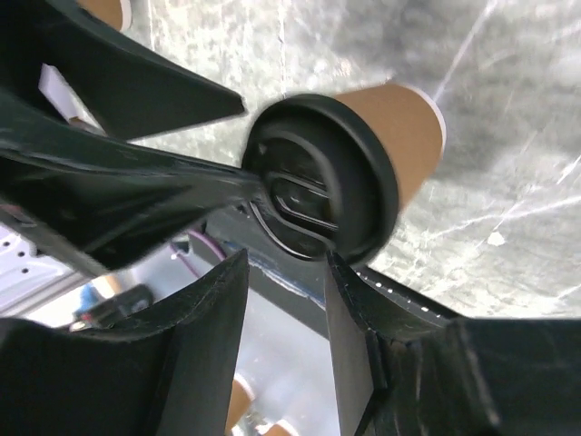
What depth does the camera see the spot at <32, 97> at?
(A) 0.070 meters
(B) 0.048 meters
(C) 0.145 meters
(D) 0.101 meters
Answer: (C)
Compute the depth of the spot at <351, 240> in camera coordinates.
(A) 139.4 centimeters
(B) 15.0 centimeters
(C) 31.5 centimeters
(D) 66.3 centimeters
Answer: (B)
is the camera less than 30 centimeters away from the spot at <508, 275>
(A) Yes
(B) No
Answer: (A)
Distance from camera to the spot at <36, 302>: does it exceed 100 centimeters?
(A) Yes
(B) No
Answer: (B)
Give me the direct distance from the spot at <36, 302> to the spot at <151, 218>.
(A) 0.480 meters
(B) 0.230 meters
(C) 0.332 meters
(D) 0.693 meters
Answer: (D)
